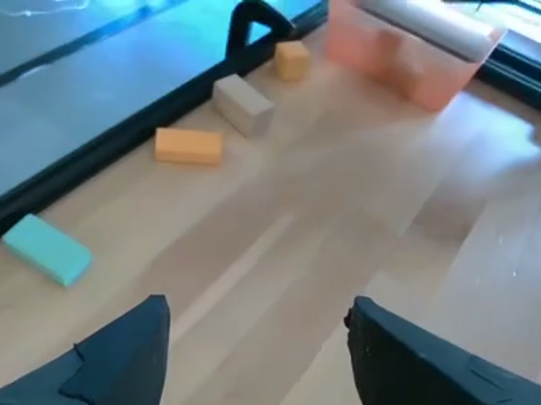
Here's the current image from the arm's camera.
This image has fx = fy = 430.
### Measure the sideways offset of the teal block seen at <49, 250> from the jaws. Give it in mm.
Looks like 137 millimetres left.

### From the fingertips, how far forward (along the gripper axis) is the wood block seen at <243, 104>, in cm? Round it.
Something like 35 centimetres.

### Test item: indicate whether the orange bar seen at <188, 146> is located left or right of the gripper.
Left, judging by the image.

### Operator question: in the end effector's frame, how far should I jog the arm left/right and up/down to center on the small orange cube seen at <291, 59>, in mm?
Move 70 millimetres right and 87 millimetres up.

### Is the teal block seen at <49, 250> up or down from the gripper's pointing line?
The gripper should go down.

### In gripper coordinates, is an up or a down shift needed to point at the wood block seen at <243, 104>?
Move up.

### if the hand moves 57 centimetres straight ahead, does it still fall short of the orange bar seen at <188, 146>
no

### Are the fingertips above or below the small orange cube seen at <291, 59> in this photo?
In the photo, the fingertips are below the small orange cube seen at <291, 59>.

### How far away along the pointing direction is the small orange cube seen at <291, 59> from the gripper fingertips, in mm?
It's 429 millimetres.

